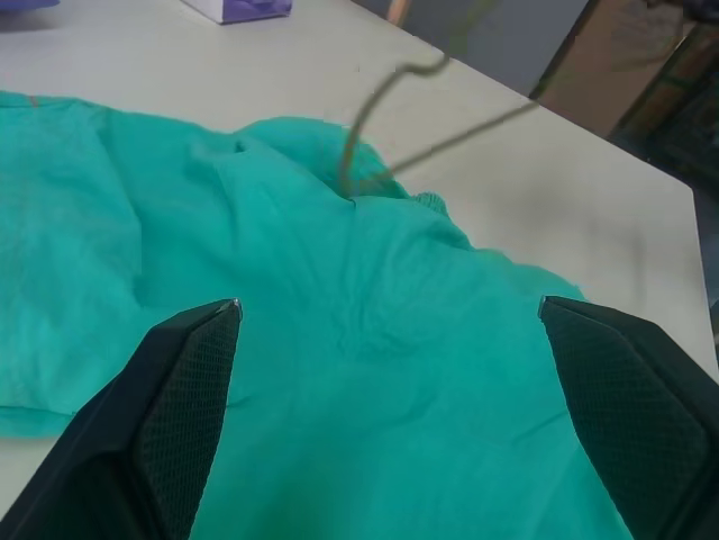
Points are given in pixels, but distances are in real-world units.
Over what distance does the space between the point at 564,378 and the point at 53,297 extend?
0.605 feet

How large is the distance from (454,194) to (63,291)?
0.986 feet

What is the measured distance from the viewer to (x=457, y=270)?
0.842 feet

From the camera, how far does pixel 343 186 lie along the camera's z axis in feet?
0.952

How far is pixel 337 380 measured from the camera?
207 millimetres

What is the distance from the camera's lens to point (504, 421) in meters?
0.217

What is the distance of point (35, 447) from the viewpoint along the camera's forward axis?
6.29 inches

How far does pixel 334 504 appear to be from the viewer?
17.1 cm

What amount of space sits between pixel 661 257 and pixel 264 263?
396 mm

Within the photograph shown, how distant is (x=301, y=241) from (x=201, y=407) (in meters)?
0.159

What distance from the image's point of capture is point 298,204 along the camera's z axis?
9.42 inches

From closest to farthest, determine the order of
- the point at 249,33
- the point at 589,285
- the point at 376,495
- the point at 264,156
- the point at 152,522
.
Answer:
the point at 152,522 → the point at 376,495 → the point at 264,156 → the point at 589,285 → the point at 249,33

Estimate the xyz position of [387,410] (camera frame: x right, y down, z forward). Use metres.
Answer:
(0.013, 0.063, 0.206)

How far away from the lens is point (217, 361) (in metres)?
0.090

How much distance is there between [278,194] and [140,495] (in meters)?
0.193

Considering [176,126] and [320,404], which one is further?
[176,126]

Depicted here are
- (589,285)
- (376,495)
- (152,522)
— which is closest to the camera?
(152,522)

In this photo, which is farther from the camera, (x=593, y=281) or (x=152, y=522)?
(x=593, y=281)

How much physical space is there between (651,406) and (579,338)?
0.022 metres

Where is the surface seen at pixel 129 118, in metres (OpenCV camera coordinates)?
(-0.147, -0.099, 0.283)

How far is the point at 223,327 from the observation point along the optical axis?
0.311 feet

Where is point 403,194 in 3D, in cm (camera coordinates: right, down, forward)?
(3.1, -5.4, 30.7)

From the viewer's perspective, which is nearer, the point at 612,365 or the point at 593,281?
the point at 612,365
